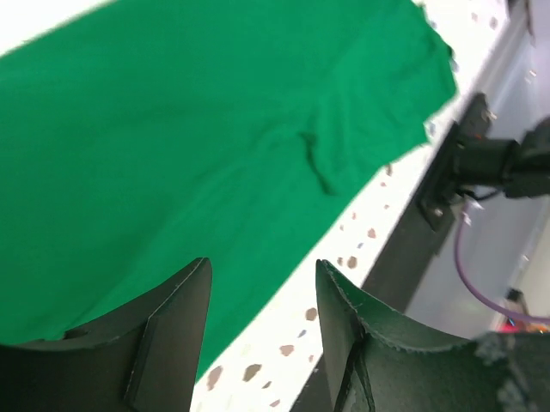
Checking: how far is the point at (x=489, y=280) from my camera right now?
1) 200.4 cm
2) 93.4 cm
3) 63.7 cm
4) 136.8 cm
3
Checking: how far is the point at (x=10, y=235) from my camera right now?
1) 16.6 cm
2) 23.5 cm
1
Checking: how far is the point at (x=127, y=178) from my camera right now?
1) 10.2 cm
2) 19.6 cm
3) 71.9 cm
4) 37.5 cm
2
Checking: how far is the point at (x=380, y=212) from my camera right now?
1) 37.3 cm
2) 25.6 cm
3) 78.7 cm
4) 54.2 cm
1
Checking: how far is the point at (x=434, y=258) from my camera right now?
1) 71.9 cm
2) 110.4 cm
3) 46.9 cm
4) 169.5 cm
3
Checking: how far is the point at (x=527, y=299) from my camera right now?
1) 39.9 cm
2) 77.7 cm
2
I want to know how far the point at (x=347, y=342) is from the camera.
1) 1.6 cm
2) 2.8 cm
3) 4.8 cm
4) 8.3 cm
4
